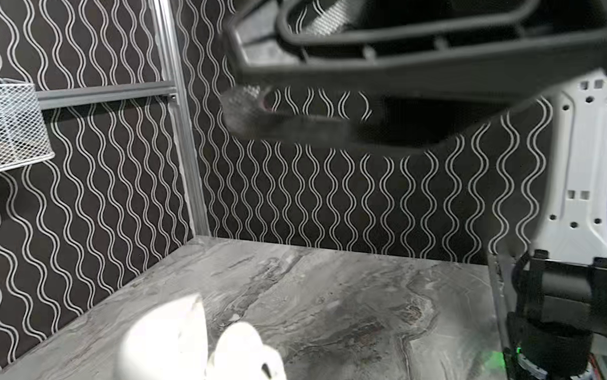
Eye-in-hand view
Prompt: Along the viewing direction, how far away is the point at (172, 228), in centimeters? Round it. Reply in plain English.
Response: From where the picture was taken, the point at (172, 228) is about 92 cm away.

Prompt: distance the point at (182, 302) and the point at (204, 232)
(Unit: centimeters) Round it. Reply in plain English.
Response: The distance separating the point at (182, 302) and the point at (204, 232) is roughly 98 cm.

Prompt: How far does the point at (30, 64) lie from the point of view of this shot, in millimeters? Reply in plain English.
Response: The camera sees the point at (30, 64) at a depth of 583 mm.

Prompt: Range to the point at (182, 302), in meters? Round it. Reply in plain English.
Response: The point at (182, 302) sits 0.08 m from the camera.

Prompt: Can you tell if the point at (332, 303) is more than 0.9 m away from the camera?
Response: no

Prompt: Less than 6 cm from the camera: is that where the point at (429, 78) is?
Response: no

